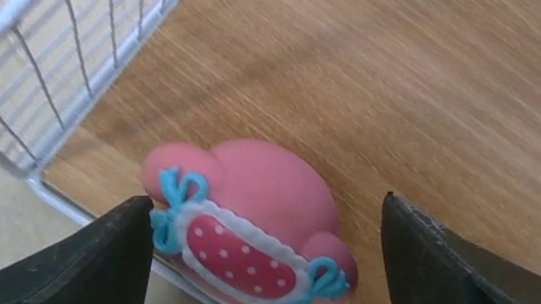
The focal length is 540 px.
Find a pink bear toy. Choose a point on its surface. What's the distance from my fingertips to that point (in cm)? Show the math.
Where the fingertips would meet: pixel (265, 208), depth: about 14.9 cm
Pink bear toy: pixel (247, 221), depth: about 11.3 cm
Forward = object depth - fingertip depth = 11.3 - 14.9 = -3.6 cm
Right of the fingertips: about -0.4 cm
Down from the fingertips: about -0.2 cm
Total distance = sqrt(forward^2 + right^2 + down^2) = sqrt((-3.6)^2 + (-0.4)^2 + (-0.2)^2) = 3.6 cm
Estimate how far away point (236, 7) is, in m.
0.186
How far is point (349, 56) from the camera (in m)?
0.191
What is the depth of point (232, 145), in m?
0.129
